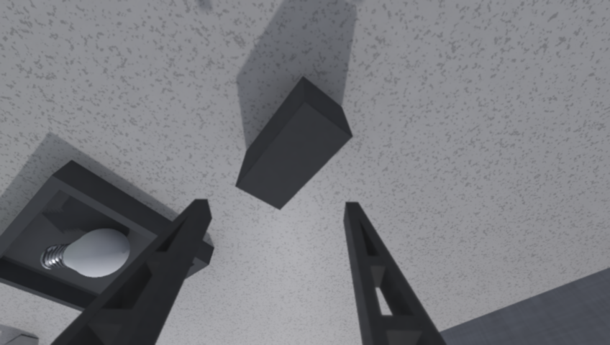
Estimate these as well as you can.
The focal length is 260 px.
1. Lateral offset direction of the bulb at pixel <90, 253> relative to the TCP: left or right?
left
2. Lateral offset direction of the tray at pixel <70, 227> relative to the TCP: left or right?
left
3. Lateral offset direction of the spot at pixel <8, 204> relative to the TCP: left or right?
left
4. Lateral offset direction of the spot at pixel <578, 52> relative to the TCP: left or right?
right
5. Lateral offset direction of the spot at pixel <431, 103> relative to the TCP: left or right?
right
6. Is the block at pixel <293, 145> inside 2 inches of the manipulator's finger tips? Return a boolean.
true
